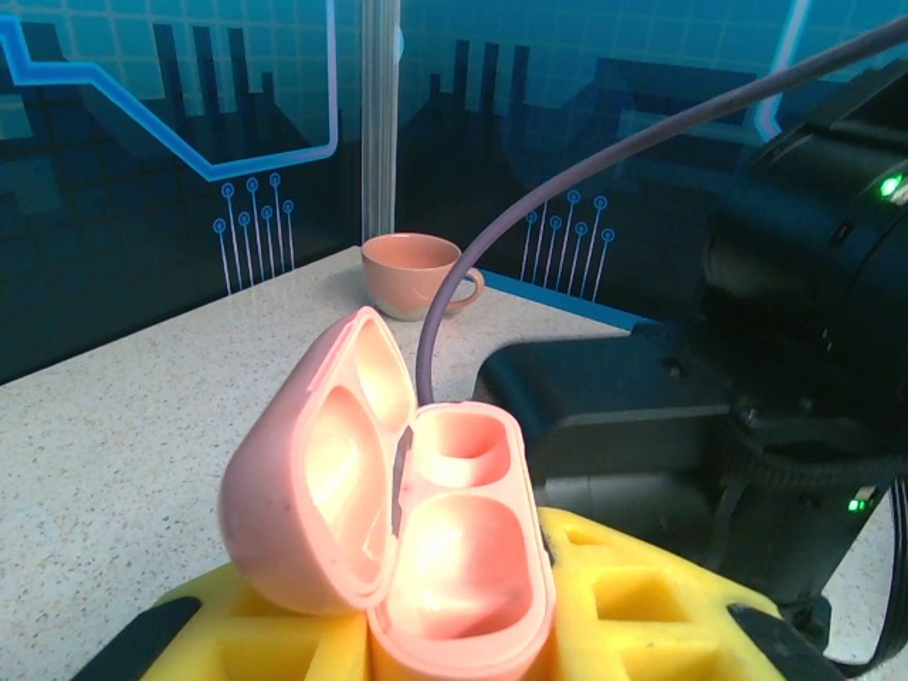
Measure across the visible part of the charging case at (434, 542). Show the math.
Physical span ~ 3.9 cm
Opposite edges: (264, 411), (549, 632)
Apparent span = sqrt((549 - 264)**2 + (632 - 411)**2) = 361 px
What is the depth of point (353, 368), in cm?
8.4
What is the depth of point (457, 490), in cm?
7.9
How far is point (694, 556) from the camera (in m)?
0.136
